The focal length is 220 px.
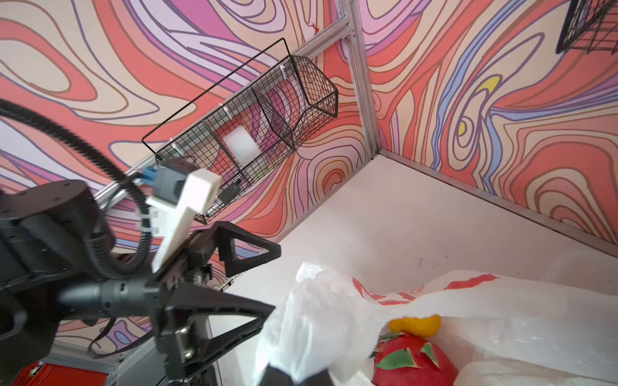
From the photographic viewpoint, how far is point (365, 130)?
736 mm

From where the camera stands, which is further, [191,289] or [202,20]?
[202,20]

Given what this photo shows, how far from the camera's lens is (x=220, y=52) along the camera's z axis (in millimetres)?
449

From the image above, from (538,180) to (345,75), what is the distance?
49.0cm

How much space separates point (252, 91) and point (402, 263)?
0.493m

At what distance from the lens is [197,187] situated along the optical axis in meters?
0.180

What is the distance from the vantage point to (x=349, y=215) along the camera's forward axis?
24.82 inches

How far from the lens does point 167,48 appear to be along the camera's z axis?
40.6 centimetres

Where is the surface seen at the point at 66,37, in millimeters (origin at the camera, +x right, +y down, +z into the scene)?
(-364, -230, 341)

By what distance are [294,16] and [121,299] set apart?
22.54 inches

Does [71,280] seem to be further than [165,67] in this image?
No

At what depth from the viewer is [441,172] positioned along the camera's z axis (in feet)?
2.004

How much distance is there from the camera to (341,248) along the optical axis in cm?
57.1

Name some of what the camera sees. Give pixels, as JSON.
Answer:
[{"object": "pink dragon fruit", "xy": [413, 363]}]

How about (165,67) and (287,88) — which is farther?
(287,88)

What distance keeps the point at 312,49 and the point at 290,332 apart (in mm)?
575

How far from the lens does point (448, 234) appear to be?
1.595ft

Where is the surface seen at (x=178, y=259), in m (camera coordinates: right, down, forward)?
(-0.112, 0.060, 0.205)
